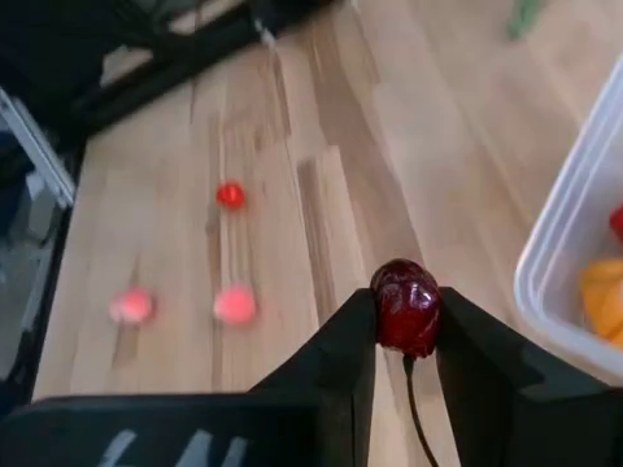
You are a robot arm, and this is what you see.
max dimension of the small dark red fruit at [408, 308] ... 0.02 m
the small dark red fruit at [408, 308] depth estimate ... 0.10 m
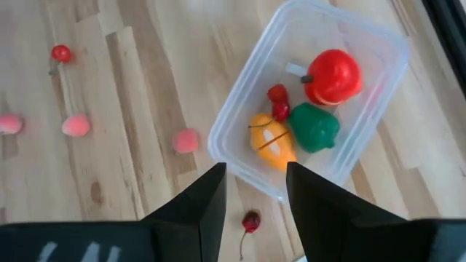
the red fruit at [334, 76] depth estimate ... 0.23 m
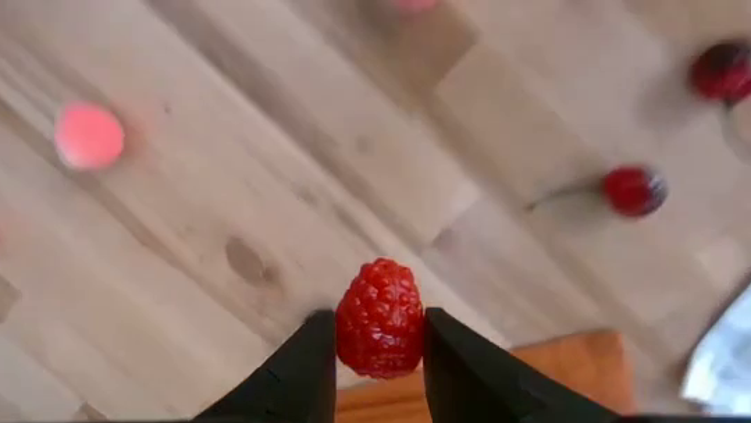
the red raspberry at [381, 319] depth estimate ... 0.10 m
